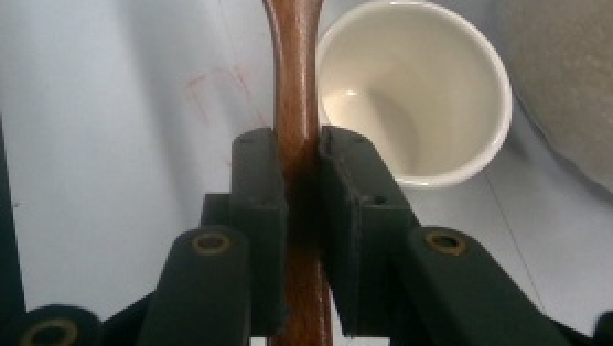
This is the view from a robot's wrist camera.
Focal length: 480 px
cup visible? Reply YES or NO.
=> YES.
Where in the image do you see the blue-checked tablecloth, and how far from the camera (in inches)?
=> Not in frame.
